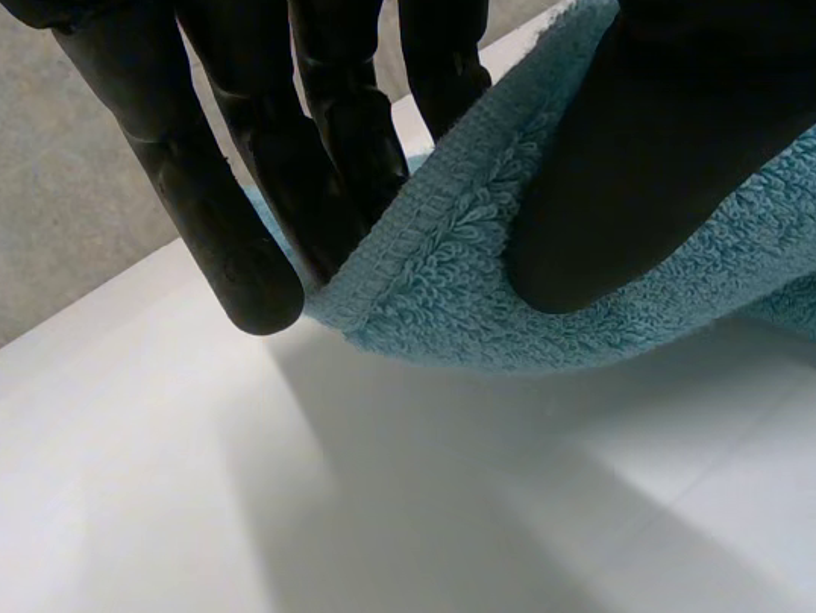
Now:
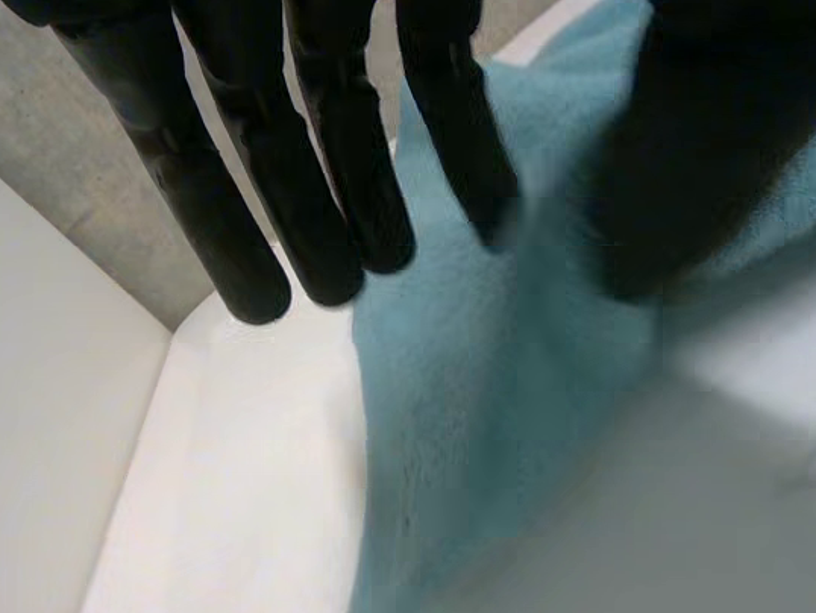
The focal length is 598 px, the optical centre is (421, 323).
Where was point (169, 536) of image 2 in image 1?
out of view
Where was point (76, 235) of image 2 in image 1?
out of view
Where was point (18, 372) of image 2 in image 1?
out of view
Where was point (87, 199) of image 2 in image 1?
out of view
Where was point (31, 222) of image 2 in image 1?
out of view
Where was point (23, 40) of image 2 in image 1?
out of view
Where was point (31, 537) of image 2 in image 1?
out of view
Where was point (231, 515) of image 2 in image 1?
out of view
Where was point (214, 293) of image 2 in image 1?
out of view
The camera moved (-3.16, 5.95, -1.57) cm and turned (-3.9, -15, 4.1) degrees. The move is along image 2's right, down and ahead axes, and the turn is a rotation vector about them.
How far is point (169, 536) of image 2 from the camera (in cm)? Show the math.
Same point in image 1: out of view, so can't triangulate
Depth by eye ≈ 28.0 cm
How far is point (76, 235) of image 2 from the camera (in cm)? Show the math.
Same point in image 1: out of view, so can't triangulate
Depth by eye ≈ 58.9 cm
